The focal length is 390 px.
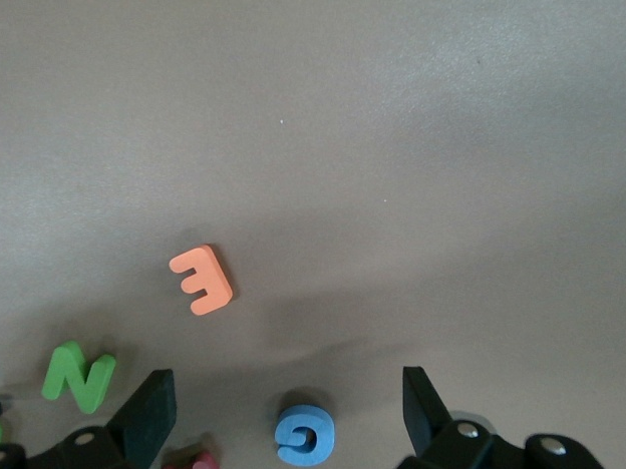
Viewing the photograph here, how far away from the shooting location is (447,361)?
0.648 feet

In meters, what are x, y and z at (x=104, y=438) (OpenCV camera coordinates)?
(-0.056, 0.055, 0.103)

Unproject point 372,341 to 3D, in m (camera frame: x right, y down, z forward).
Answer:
(0.030, 0.054, 0.197)

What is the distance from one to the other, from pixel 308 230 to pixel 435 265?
64 mm

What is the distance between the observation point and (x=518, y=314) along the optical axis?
0.192m

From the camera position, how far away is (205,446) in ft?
0.694

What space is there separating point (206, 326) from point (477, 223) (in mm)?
144

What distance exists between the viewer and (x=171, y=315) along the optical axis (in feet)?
0.651

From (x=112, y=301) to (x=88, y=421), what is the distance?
0.073 meters

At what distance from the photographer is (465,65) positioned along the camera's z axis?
0.566 feet

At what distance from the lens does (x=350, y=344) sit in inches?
7.79

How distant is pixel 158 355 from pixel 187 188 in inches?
3.51

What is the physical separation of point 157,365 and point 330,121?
153 mm

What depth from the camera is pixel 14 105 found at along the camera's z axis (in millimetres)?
183

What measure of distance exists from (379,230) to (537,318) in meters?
0.091

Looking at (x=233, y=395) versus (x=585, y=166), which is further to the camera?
(x=233, y=395)

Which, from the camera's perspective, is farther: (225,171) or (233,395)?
(233,395)

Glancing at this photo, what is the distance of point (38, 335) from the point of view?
203 mm

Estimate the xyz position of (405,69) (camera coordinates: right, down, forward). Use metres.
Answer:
(0.042, -0.074, 0.174)

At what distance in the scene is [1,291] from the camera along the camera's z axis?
0.199m
